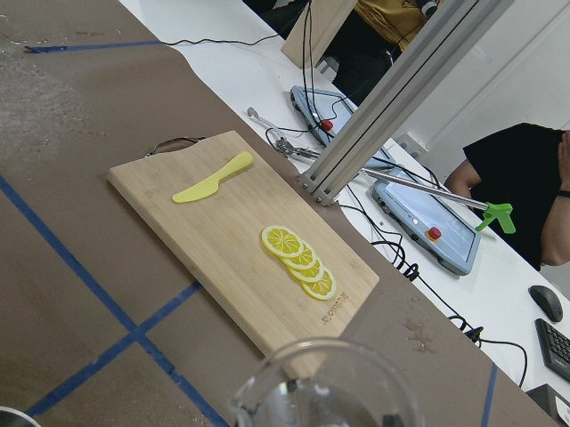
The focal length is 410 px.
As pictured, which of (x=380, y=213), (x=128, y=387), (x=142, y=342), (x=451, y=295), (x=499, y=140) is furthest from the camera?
(x=499, y=140)

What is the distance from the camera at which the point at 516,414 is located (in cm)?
61.1

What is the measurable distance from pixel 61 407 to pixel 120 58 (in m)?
0.53

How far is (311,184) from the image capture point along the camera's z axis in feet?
2.20

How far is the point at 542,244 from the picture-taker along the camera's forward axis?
55.63 inches

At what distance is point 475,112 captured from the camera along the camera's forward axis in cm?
226.6

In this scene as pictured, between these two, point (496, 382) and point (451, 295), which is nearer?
point (496, 382)

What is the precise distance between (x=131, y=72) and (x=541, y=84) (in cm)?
214.2

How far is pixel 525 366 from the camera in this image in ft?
2.91

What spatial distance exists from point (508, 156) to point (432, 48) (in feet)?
3.58

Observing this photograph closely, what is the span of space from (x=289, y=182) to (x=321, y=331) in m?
0.26

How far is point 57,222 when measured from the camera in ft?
1.39

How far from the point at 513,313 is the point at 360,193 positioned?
0.48 meters

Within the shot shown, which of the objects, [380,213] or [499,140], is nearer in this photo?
[380,213]

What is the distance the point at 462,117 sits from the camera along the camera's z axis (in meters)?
2.31

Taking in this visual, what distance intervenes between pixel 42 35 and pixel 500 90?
7.208 feet

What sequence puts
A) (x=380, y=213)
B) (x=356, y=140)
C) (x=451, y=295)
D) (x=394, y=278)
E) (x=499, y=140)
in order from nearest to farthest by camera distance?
(x=356, y=140)
(x=394, y=278)
(x=451, y=295)
(x=380, y=213)
(x=499, y=140)

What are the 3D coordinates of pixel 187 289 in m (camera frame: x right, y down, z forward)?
(-0.109, 0.086, 0.455)

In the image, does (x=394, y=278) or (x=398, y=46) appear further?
(x=398, y=46)

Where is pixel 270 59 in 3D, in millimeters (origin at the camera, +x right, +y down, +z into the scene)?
(-46, -449, 1208)

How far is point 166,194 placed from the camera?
19.83 inches

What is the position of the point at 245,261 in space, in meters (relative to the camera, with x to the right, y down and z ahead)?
(-0.050, 0.060, 0.502)

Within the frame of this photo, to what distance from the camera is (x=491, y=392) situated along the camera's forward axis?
0.61 meters
